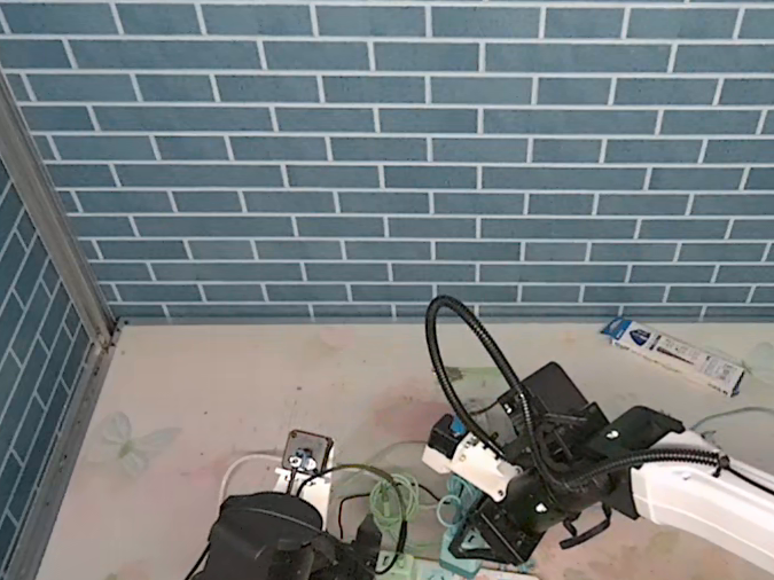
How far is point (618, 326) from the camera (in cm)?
123.0
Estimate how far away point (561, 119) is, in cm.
102.7
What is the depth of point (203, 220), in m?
1.137
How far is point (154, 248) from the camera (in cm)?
117.9
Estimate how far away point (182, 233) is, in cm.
115.6
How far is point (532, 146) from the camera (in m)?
1.048
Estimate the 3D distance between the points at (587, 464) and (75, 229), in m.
0.836
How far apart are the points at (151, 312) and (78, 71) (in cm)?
38.3
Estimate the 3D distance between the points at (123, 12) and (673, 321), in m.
0.829
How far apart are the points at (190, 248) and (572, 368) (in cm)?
56.1
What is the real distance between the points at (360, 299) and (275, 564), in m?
0.758
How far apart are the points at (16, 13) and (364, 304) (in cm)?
55.1
